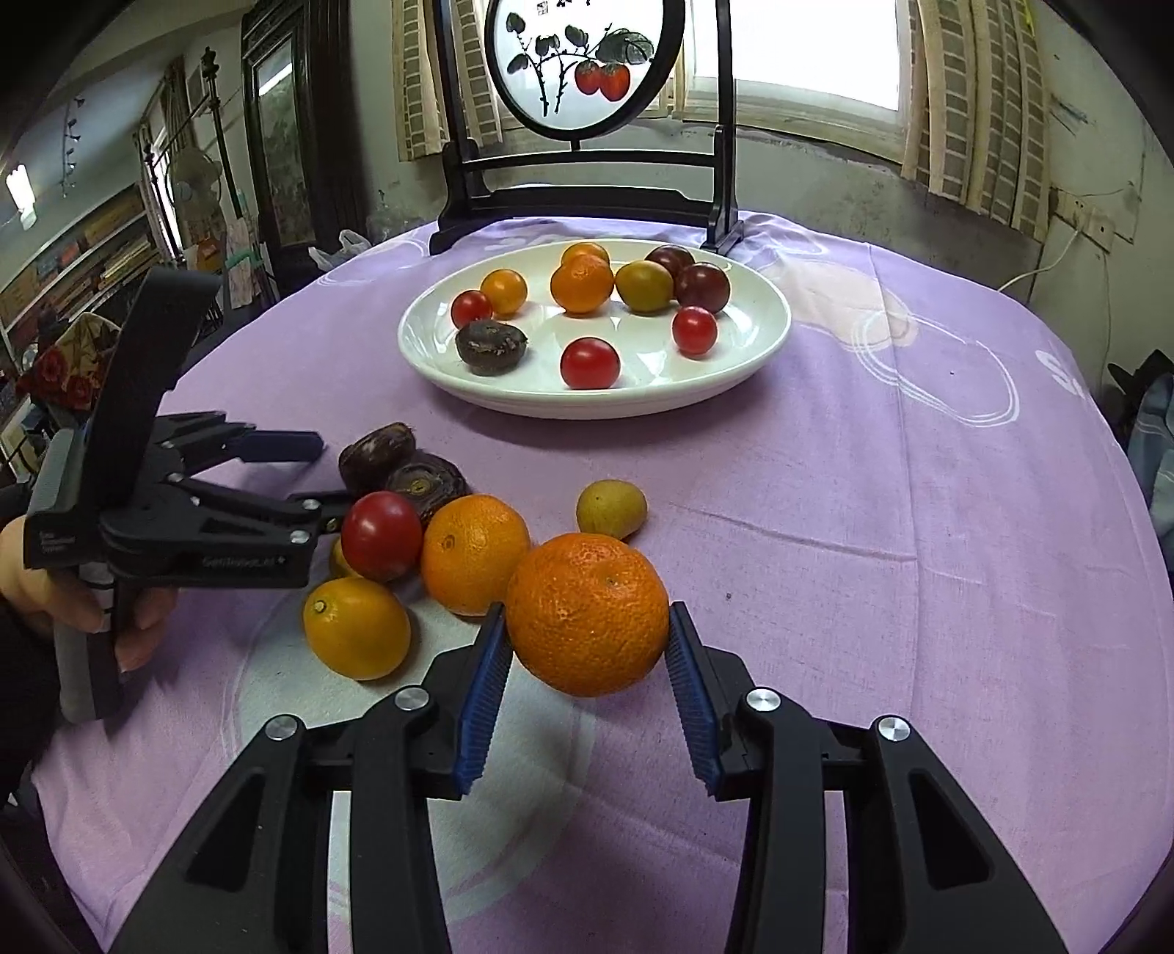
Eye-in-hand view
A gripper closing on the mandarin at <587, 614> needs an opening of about 4.1 cm.
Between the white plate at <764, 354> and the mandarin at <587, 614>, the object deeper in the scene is the white plate.
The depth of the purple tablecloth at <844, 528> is 17.7 cm.
